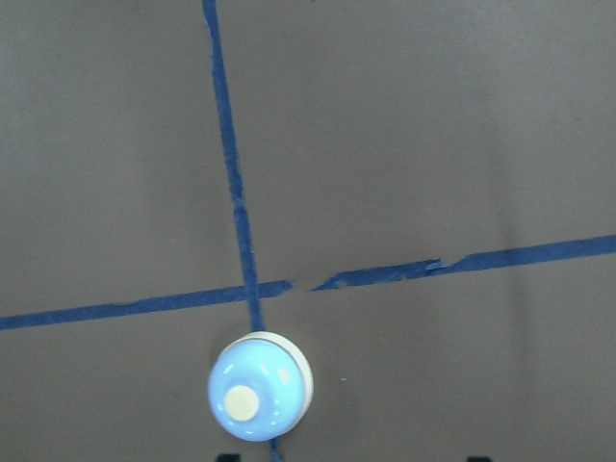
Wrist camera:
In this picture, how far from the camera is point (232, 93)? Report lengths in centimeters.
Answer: The depth is 30.1cm.
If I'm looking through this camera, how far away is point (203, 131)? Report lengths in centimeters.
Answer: I'd say 30.6cm.
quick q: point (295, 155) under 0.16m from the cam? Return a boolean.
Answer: False
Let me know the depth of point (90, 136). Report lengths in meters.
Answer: It's 0.326m away.
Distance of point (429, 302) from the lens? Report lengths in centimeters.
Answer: The depth is 26.9cm.
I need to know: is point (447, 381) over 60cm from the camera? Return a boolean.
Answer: False
